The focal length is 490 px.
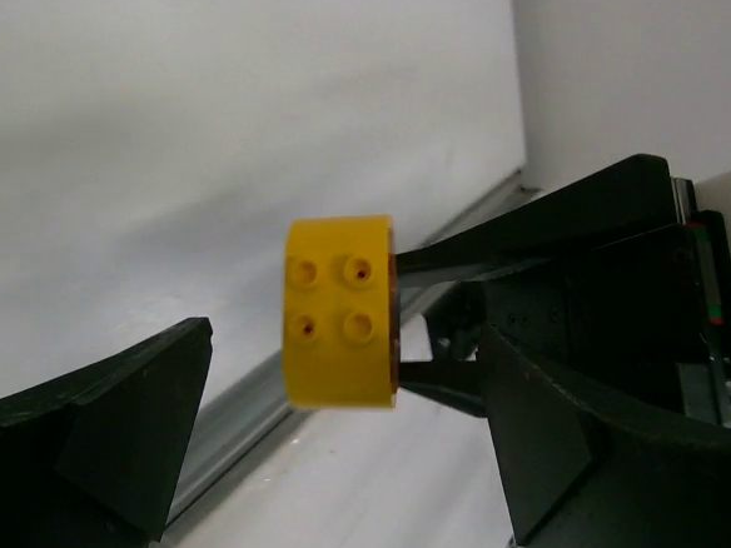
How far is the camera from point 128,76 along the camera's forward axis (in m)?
0.270

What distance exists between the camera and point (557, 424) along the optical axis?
0.087 meters

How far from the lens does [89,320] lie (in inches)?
10.31

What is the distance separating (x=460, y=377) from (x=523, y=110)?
697 millimetres

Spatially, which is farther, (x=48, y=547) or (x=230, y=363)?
(x=230, y=363)

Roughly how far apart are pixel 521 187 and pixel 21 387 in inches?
28.52

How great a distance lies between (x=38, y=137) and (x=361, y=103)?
0.262m

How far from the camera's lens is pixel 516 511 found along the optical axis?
109 mm

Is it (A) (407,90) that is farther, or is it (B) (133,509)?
(A) (407,90)

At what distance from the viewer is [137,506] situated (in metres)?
0.102

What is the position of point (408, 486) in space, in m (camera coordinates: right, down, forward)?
(0.048, 0.235, 0.541)

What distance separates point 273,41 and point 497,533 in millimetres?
756

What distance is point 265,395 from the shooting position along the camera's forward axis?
37.7 centimetres

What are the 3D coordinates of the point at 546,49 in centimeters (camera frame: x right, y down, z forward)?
(26.1, -32.4, 70.9)

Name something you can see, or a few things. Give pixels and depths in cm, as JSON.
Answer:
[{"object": "yellow lego", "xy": [338, 312], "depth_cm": 14.5}, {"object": "metal rail", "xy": [229, 416], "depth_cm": 35.0}]

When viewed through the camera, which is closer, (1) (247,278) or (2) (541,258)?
(2) (541,258)

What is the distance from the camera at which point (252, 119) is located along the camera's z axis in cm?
33.9

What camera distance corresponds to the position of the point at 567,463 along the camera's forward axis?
0.083 meters
